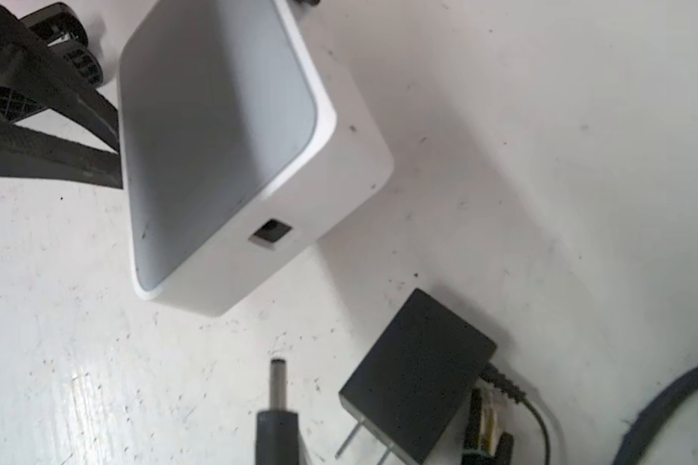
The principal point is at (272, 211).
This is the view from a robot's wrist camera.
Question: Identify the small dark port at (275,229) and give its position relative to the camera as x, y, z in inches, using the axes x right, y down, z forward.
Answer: (0.0, 0.1, 4.7)

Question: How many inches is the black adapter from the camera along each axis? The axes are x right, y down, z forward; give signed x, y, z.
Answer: (1.9, 2.2, 7.1)

